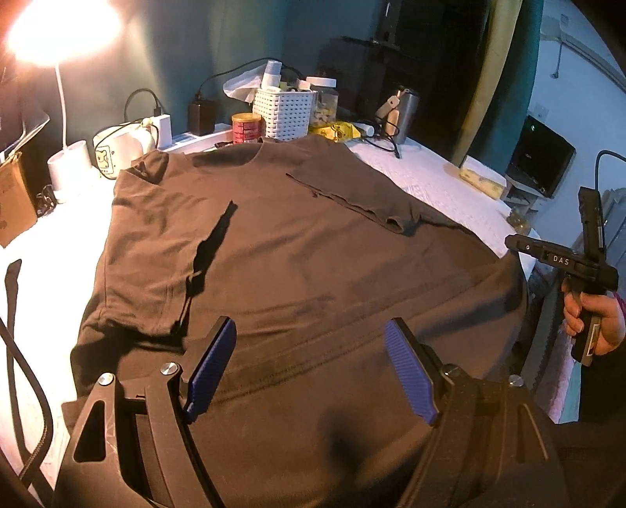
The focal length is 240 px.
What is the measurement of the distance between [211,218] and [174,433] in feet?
0.782

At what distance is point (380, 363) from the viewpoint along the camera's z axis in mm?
167

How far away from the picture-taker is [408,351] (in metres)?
0.083

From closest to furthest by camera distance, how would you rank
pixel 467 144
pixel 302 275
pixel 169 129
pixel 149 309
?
pixel 149 309, pixel 302 275, pixel 169 129, pixel 467 144

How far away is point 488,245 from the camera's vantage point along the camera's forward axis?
1.031ft

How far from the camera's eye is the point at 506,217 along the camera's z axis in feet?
1.318

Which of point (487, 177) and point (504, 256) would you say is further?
point (487, 177)

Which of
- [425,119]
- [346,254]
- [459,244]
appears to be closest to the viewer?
[346,254]

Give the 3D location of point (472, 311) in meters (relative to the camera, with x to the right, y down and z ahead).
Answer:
(0.164, 0.053, 0.200)

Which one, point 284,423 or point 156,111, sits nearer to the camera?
point 284,423

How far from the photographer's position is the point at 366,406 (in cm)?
14.2

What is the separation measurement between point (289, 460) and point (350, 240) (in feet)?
0.722

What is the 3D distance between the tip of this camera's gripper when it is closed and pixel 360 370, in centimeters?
6.8

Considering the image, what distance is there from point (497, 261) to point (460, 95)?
0.883 meters

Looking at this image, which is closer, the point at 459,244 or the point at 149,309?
the point at 149,309

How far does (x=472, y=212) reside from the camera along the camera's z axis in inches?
14.80

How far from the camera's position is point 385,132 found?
1.836ft

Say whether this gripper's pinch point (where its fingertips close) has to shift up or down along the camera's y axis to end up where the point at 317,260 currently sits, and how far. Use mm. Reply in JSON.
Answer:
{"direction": "up", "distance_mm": 33}

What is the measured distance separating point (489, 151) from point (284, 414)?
1213mm

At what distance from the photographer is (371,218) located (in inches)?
11.75

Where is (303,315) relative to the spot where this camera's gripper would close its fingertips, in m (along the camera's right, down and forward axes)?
(-0.006, 0.011, 0.060)

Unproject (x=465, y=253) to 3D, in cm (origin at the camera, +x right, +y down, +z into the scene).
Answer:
(21.3, -0.8, 28.3)

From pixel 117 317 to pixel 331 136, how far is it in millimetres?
482

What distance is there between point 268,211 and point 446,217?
0.260m

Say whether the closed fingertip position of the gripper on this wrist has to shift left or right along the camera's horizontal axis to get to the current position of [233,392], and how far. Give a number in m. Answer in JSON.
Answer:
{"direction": "left", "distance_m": 0.052}

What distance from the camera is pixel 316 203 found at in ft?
1.000

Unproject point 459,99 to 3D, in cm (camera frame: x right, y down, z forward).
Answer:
(62.9, -67.8, 70.4)
